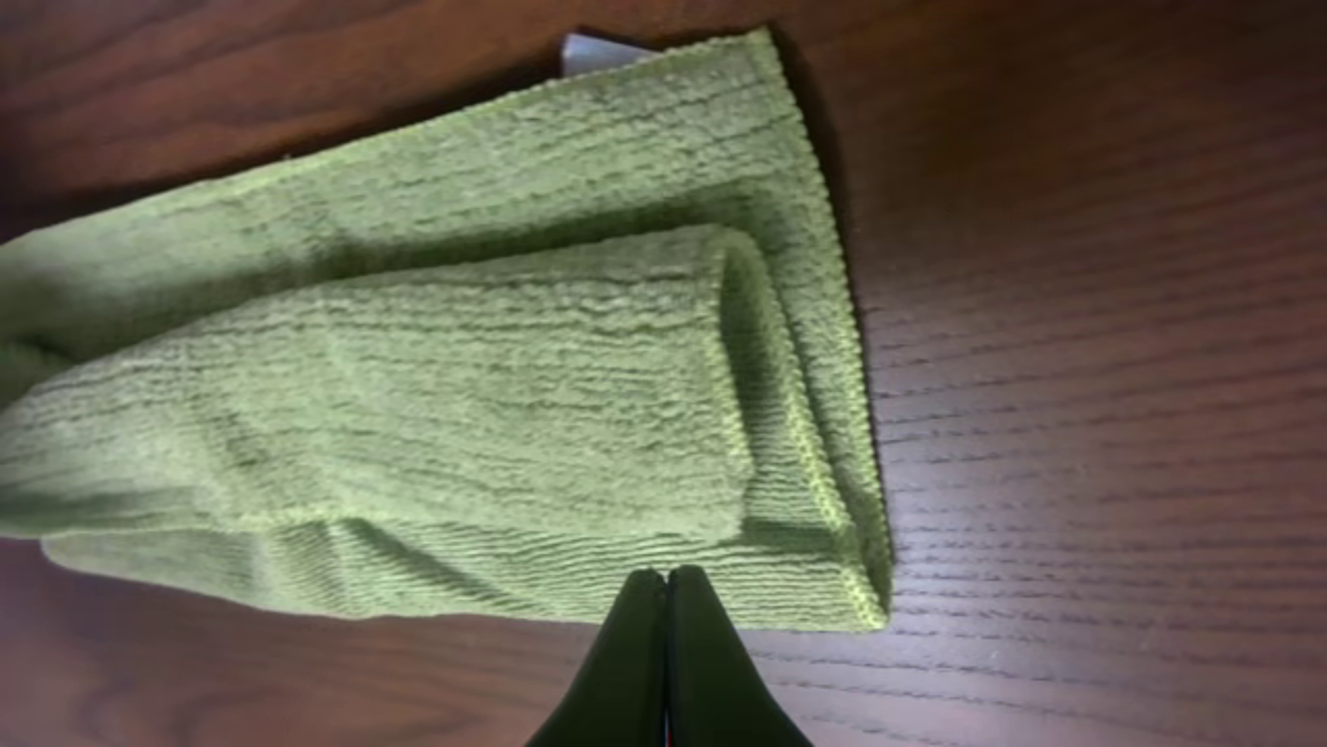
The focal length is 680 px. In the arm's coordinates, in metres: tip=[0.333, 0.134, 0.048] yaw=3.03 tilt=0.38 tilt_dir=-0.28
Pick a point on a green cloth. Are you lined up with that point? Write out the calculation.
Green cloth: at (453, 351)
Spot straight below the gripper: (729, 490)
Error right in the image ≈ -0.058 m
Error up in the image ≈ 0.022 m
Image right, in the arm's axes = (cos(yaw), sin(yaw)) = (cos(3.03), sin(3.03)) = (-0.994, 0.111)
Image up, in the arm's axes = (-sin(yaw), cos(yaw)) = (-0.111, -0.994)
Move = error right × image right + error up × image up = -0.058 × (-0.994, 0.111) + 0.022 × (-0.111, -0.994) = (0.055, -0.028) m
Target = tip + move = (0.333, 0.134) + (0.055, -0.028) = (0.388, 0.106) m
Distance to move = √(0.055² + (-0.028)²) = 0.062 m
Lined up (within 0.02 m)? 0.062 ≥ 0.02, so no
